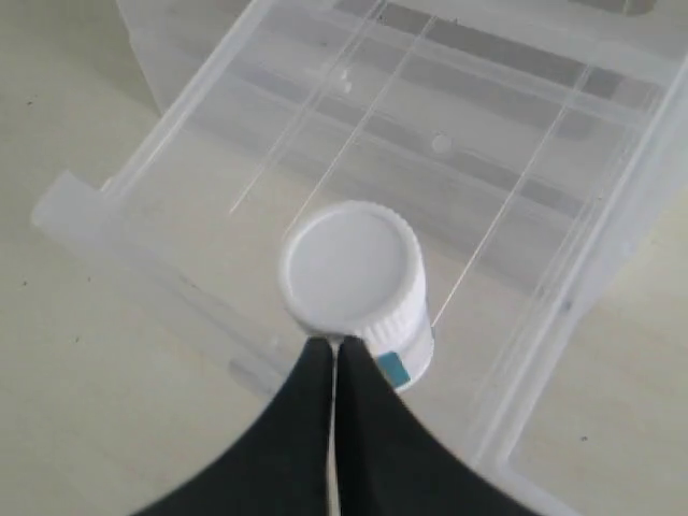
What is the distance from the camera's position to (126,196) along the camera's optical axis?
1.311 feet

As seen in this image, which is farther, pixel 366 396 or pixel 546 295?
pixel 546 295

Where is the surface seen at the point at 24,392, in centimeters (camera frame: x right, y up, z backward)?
(-18.9, -9.3, -31.7)

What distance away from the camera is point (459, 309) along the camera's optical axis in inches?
12.74

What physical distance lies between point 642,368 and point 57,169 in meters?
0.429

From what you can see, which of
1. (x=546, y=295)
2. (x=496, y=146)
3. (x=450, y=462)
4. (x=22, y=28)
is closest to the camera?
(x=450, y=462)

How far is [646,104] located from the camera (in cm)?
21.7

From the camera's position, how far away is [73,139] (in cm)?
44.2

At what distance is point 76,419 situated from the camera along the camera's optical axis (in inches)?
12.03

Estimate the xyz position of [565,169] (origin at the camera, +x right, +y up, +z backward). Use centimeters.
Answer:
(11.0, 3.3, -26.3)

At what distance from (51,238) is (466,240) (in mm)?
292

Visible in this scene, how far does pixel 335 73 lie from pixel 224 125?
14.5 centimetres

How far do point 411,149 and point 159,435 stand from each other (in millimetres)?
216

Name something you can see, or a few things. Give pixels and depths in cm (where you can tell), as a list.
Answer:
- colourless translucent open drawer (505, 151): 27.6 cm
- bottle (355, 280)

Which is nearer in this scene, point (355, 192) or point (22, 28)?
point (355, 192)

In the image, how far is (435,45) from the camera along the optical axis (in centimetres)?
25.1

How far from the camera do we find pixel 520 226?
31.1cm

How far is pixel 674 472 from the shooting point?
264 millimetres
